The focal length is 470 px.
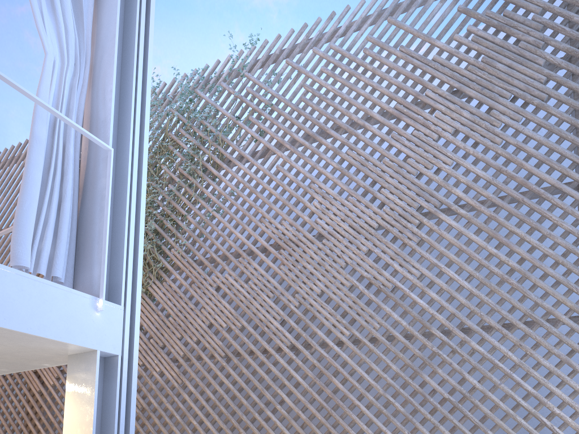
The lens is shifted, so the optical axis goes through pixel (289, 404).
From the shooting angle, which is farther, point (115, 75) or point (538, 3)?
point (538, 3)

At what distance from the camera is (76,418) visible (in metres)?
1.45

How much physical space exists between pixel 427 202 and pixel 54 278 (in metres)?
2.31

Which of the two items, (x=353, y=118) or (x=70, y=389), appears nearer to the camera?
(x=70, y=389)

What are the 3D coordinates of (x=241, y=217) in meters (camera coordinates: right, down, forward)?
(-0.36, -1.42, 3.54)

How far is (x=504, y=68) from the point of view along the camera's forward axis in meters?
2.78

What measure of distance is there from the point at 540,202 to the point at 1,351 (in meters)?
2.82

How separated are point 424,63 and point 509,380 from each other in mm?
2250

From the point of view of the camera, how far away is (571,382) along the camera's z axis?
2447 mm

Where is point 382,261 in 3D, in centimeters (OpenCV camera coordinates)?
(85, -129, 423)

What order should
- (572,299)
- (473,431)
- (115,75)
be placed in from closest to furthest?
1. (115,75)
2. (473,431)
3. (572,299)

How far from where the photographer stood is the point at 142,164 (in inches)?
64.5

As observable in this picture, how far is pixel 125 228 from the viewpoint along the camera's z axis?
1.56 m

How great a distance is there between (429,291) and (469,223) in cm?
48

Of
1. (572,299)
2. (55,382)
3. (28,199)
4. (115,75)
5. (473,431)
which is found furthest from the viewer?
(55,382)

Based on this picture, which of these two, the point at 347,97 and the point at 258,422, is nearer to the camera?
the point at 347,97

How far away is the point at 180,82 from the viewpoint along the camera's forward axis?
3975 millimetres

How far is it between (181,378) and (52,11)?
7.53 feet

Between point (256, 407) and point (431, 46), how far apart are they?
3.21 metres

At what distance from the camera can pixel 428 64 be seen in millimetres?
2990

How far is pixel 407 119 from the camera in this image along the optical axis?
3000 millimetres

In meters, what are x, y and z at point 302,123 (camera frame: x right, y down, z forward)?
(0.09, -2.05, 3.41)

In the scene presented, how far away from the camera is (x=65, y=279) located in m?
1.51
